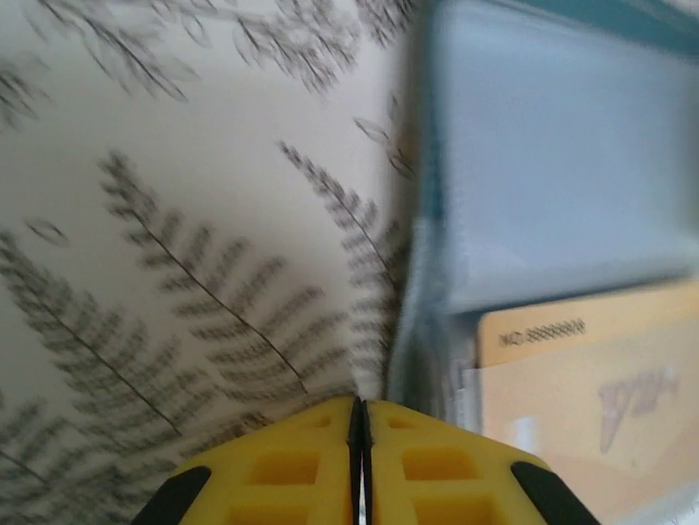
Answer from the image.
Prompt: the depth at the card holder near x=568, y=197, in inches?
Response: 3.8 in

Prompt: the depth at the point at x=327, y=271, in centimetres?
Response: 8.7 cm

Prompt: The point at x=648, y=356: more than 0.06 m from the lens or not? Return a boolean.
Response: true

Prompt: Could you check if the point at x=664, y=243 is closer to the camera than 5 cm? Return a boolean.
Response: false

